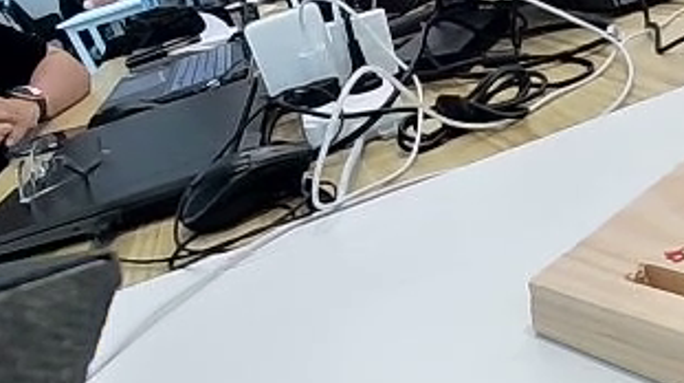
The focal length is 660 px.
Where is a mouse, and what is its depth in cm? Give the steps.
Pixel: (254, 181)
Edge pixels: (180, 214), (313, 151)
Span in the image = sqrt((313 - 180)**2 + (214 - 151)**2) = 147 px
Physical span ~ 10.8 cm
Depth = focal length * physical span / span in the image = 660 * 10.8 / 147 = 48.5 cm
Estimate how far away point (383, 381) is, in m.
0.278
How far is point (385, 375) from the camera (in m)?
0.282
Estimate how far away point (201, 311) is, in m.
0.372
